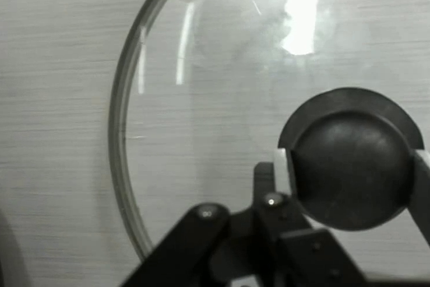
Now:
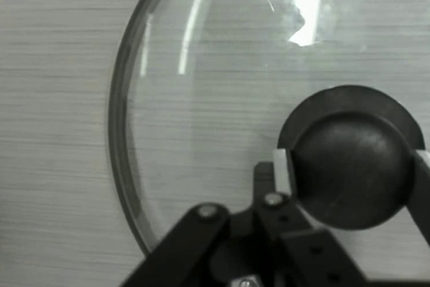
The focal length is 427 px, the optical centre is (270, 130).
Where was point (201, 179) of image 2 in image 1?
hidden
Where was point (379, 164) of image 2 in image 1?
moved
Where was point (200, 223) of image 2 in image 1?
on the gripper
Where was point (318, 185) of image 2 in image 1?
moved
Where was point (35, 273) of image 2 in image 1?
out of view
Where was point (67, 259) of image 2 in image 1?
out of view
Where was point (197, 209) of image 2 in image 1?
on the gripper
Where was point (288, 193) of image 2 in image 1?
on the gripper
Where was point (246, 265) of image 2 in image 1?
on the gripper
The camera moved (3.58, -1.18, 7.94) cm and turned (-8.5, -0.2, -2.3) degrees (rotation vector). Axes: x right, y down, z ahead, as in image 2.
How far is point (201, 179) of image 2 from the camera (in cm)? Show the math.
Match in image 1: hidden, so can't triangulate
Depth by eye ≈ 24.1 cm
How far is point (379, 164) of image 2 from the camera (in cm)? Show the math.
Match in image 1: it moved, so can't triangulate
Depth by eye ≈ 15.6 cm
